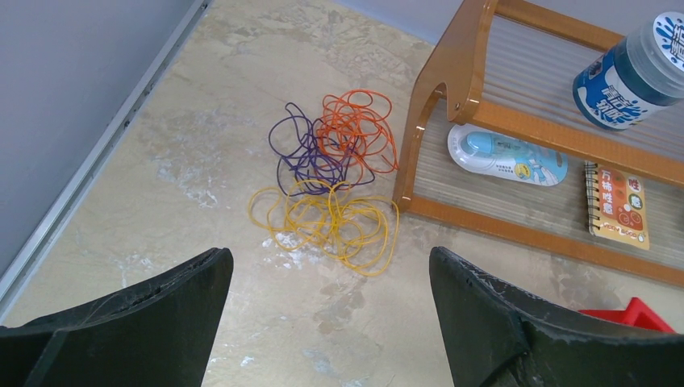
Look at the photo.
Suppose we store range-from-camera for the jar @ (633, 76) and the correction-tape dispenser @ (507, 157). Which gets the minimum of the two ranges, the correction-tape dispenser @ (507, 157) or the jar @ (633, 76)?
A) the jar B) the correction-tape dispenser
A
For the correction-tape dispenser @ (507, 157) to be kept by the crop, which half of the frame should be trimmed off, left or right?
A) left B) right
A
If a detector's box for the jar @ (633, 76) landed squarely on the correction-tape dispenser @ (507, 157), is the box displaced to the left or right of where it belongs?
A) right B) left
B
If pixels are streamed from the bottom row upward, does the correction-tape dispenser @ (507, 157) arrive before the jar @ (633, 76)?
A) no B) yes
B
Suppose someone insists the correction-tape dispenser @ (507, 157) is not closer to the camera than the jar @ (633, 76). Are they right or wrong?
A) right B) wrong
A
